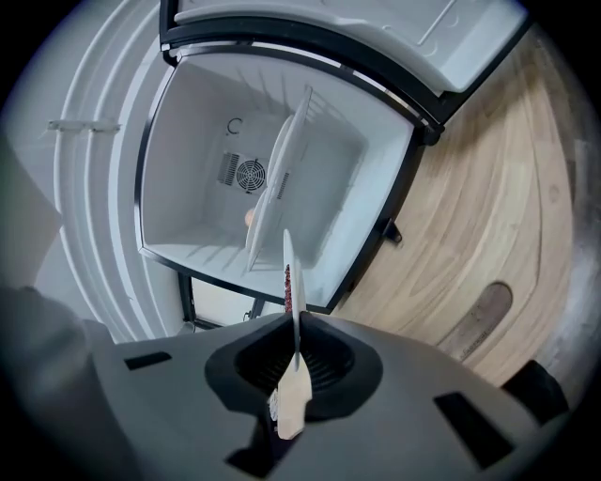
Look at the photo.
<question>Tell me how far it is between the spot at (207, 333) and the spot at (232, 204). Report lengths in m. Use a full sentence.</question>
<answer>The spot at (207, 333) and the spot at (232, 204) sit about 0.397 metres from each other.</answer>
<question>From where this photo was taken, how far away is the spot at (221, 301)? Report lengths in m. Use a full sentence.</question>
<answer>The spot at (221, 301) appears at a camera distance of 1.349 metres.</answer>
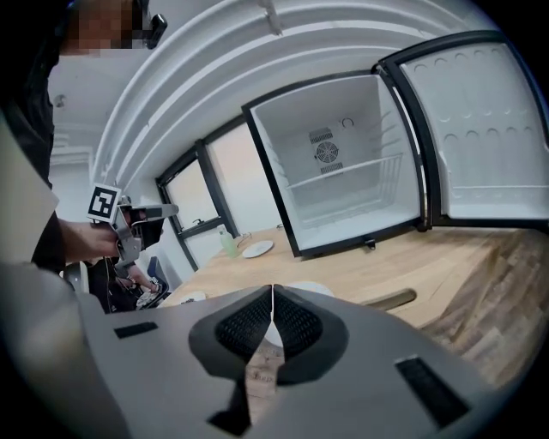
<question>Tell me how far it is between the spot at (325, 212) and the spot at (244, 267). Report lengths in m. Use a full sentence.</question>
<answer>The spot at (325, 212) and the spot at (244, 267) sit about 0.392 metres from each other.</answer>
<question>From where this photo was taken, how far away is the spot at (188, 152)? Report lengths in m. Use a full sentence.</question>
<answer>The spot at (188, 152) appears at a camera distance of 1.192 metres.</answer>
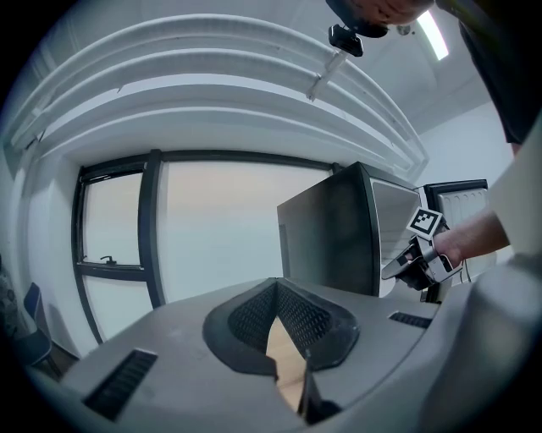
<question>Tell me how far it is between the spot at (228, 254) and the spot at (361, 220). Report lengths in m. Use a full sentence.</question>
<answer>The spot at (228, 254) and the spot at (361, 220) sit about 0.848 metres from each other.</answer>
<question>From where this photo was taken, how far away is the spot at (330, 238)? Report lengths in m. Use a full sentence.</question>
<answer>The spot at (330, 238) appears at a camera distance of 0.227 metres.</answer>
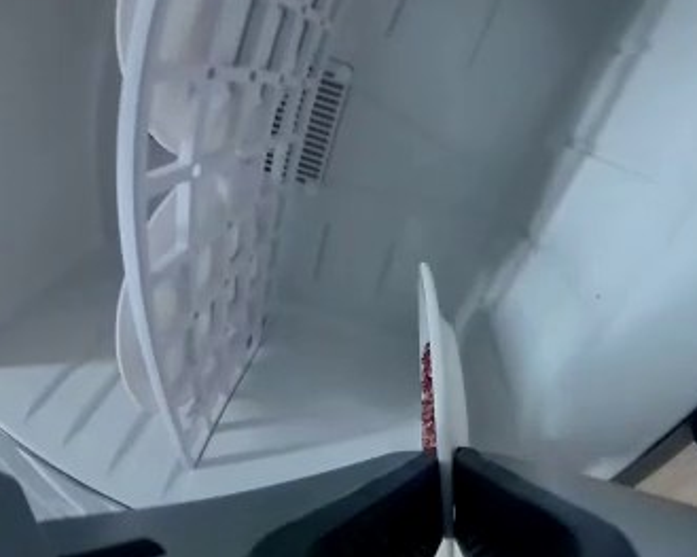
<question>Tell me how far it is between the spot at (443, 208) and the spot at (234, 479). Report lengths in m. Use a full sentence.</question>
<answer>The spot at (443, 208) and the spot at (234, 479) sit about 0.248 metres from each other.</answer>
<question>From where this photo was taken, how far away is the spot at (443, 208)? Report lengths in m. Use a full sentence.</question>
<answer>The spot at (443, 208) appears at a camera distance of 0.247 metres.</answer>
